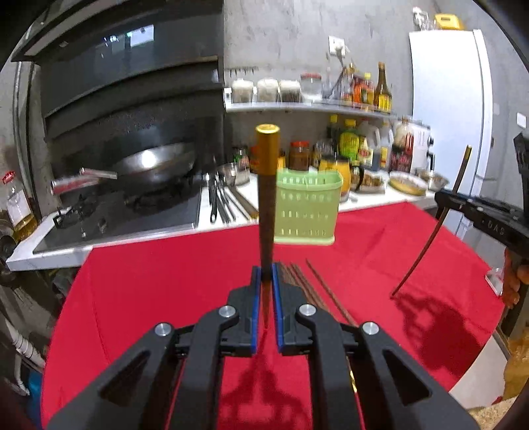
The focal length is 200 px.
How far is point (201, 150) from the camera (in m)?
0.772
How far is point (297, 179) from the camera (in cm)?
43.4
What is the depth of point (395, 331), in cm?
22.3
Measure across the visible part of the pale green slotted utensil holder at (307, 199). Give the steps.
Actual span: about 15.6 cm
Edge pixels: (306, 244), (310, 173)
Span in the image = sqrt((310 - 306)^2 + (244 - 173)^2) = 71 px
